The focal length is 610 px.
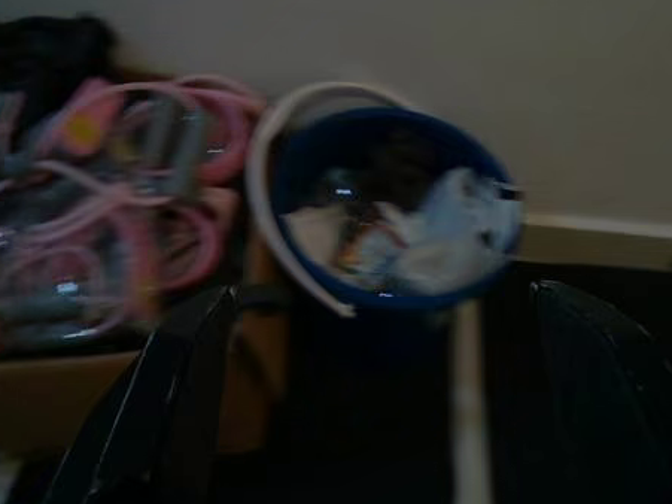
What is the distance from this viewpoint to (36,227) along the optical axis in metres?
0.615

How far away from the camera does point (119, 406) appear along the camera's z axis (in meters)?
0.077

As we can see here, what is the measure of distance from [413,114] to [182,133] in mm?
288

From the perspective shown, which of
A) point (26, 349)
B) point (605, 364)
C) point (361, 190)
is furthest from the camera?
point (361, 190)

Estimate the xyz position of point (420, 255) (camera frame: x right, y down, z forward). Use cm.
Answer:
(9.4, 0.3, 67.6)

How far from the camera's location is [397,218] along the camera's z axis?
0.741 meters

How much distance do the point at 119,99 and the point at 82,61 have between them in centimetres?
12.8

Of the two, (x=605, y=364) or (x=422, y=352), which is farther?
(x=422, y=352)

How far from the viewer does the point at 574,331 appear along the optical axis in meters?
0.086

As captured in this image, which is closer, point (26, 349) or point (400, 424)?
point (26, 349)

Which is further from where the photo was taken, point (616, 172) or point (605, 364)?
point (616, 172)

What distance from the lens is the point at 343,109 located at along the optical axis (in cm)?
78.0

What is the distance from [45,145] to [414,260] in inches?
15.74

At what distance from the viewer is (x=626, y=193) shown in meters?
0.885

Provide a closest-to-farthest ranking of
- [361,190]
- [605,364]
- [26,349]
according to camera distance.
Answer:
[605,364] → [26,349] → [361,190]

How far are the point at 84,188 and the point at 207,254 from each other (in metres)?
0.141

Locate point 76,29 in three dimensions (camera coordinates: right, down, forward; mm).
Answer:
(-316, -272, 725)

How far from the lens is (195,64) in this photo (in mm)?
773

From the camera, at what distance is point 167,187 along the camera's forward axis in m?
0.620

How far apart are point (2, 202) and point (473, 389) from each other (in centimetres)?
63.9

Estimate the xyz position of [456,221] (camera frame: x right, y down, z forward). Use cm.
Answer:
(13.8, -3.6, 69.5)

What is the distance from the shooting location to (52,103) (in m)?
0.684

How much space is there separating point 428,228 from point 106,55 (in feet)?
1.496
